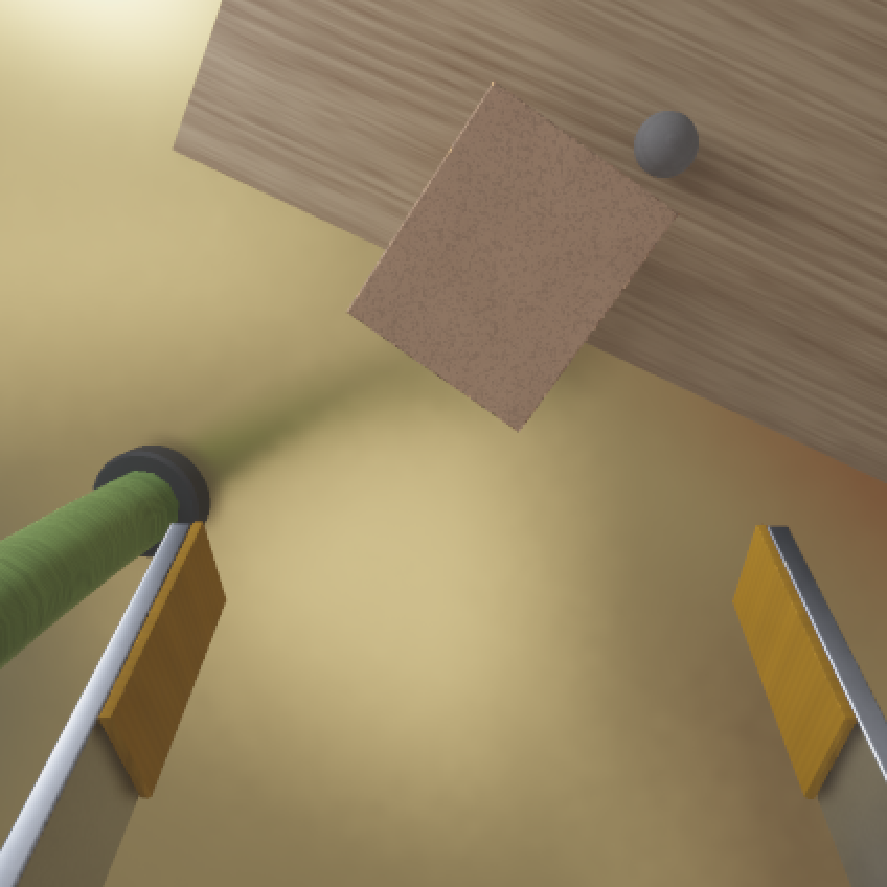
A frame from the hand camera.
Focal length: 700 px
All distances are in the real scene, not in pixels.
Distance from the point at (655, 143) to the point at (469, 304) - 0.249m
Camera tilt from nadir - 17°
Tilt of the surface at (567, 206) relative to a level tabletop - 0°
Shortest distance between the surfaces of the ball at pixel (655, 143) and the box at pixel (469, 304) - 0.045m
